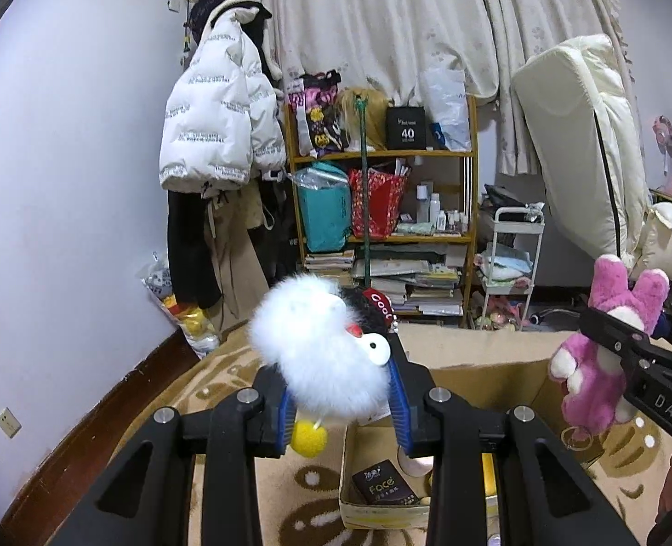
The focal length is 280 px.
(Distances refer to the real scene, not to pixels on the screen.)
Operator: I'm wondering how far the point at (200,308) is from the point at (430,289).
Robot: 94.1 centimetres.
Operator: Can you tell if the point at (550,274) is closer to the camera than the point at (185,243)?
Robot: Nope.
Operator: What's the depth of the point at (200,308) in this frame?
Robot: 102.9 centimetres.
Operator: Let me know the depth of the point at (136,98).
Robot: 80.0 centimetres.
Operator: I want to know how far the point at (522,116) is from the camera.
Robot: 83.0 centimetres.
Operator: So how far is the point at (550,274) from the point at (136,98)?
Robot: 216.7 centimetres.
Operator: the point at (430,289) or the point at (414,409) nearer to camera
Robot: The point at (414,409).
